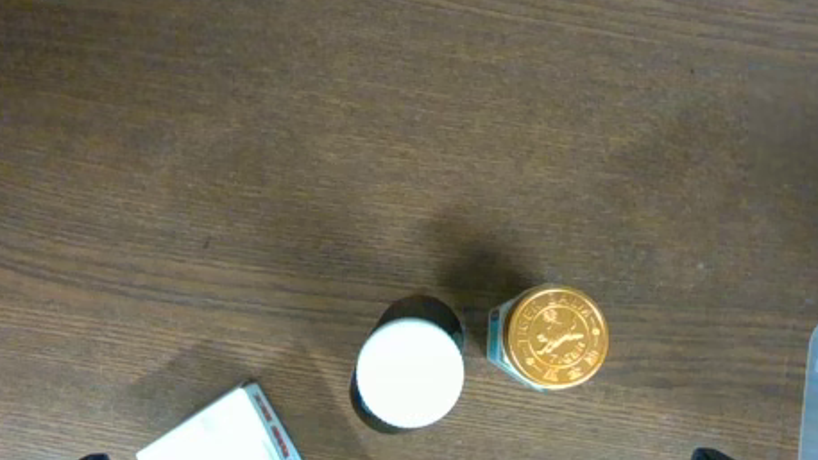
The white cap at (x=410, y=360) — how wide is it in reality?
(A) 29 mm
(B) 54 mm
(A) 29 mm
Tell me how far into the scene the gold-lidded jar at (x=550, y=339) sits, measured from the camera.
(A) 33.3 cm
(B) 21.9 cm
(B) 21.9 cm
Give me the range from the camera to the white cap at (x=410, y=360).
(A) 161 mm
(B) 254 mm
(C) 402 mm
(A) 161 mm
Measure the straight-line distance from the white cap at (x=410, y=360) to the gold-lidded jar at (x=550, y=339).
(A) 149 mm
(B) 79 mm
(B) 79 mm
